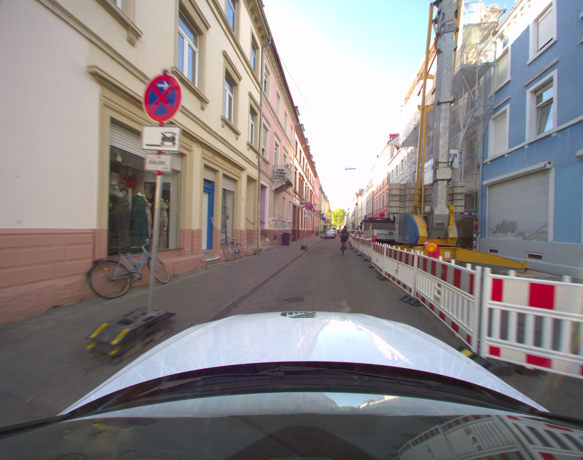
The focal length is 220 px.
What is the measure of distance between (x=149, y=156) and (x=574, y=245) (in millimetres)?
11682

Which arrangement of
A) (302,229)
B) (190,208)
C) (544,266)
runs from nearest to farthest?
(190,208) → (544,266) → (302,229)

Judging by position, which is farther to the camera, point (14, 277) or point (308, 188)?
point (308, 188)

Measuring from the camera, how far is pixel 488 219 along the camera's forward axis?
1102 cm

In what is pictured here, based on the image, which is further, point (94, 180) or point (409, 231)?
point (409, 231)

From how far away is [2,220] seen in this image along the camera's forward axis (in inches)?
114

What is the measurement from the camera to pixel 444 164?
27.2 feet

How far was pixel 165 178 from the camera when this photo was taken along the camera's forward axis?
666 centimetres

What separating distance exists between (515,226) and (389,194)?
5.26m

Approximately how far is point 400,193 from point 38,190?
11.7 meters

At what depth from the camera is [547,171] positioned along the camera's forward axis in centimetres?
793

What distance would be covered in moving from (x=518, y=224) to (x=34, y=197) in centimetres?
1449

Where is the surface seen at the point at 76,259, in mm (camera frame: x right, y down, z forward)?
(-3709, 514, 3691)

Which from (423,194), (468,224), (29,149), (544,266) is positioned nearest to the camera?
(29,149)

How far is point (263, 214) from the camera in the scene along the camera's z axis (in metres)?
14.0

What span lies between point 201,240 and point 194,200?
1367 millimetres

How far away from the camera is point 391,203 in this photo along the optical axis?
34.9 ft

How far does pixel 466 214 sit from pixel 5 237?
57.4 ft

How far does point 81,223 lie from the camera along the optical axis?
381cm

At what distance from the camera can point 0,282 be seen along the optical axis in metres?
2.86

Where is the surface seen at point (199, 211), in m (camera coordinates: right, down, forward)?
(-3.10, -0.54, 7.06)

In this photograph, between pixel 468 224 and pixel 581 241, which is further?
pixel 468 224

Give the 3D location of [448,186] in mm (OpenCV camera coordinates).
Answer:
(7102, -1936, 10148)
